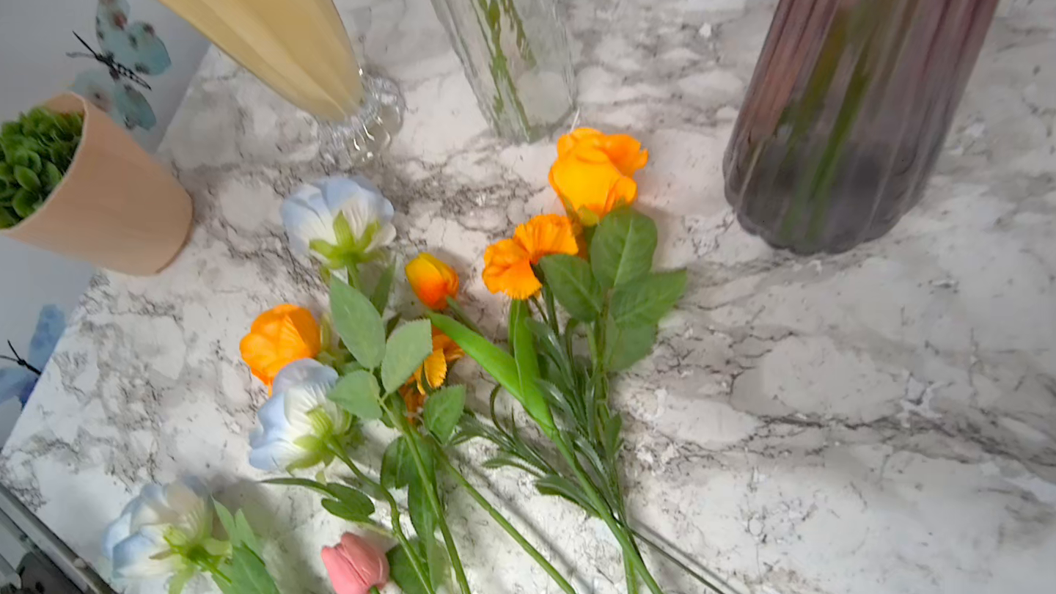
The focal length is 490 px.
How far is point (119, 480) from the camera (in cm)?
46.5
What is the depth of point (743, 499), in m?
0.278
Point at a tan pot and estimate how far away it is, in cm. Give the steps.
Position in the image: (114, 217)
Edges: (85, 260), (128, 132)
Size in pixels = √((128 − 85)² + (260 − 132)²) = 135 px
Actual size ≈ 11.8 cm
Depth = focal length × actual size / size in pixels = 490 × 11.8 / 135 = 42.8 cm
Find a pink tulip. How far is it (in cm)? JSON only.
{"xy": [358, 571], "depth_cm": 31.8}
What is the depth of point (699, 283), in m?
0.318
